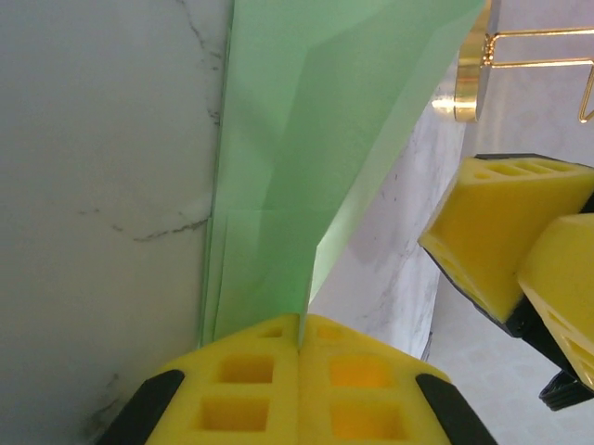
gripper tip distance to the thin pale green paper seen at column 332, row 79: 0.063 metres
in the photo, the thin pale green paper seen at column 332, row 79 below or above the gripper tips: above
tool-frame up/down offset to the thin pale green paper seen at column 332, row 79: up 0.061 metres
